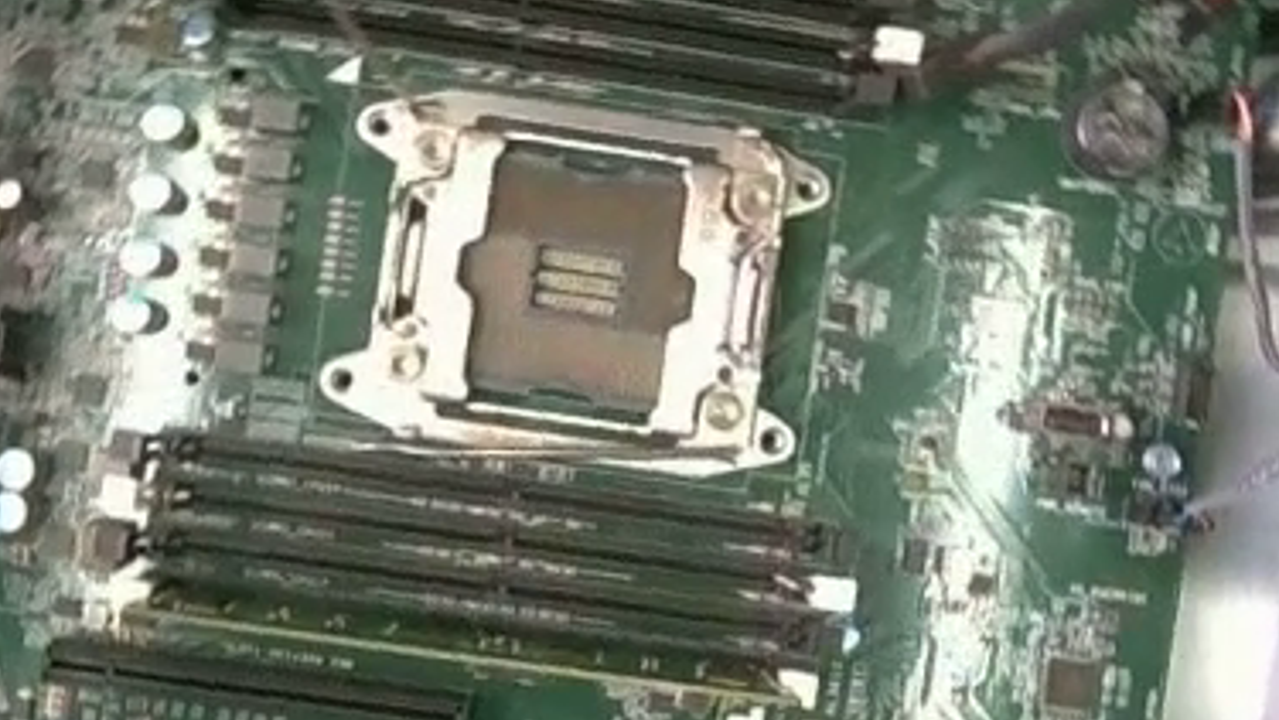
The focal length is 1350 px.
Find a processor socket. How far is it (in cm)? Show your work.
Position in the image: (578, 271)
Endpoints: (383, 259), (768, 314)
Size in pixels = √((768 − 383)² + (314 − 259)²) = 389 px
Actual size ≈ 8.4 cm
Depth = focal length × actual size ÷ size in pixels = 1350 × 8.4 ÷ 389 = 29.2 cm
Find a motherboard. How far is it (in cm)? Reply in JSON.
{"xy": [472, 360], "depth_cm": 28.9}
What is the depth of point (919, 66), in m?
0.277
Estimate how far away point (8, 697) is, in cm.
28.8
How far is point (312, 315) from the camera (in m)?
0.291
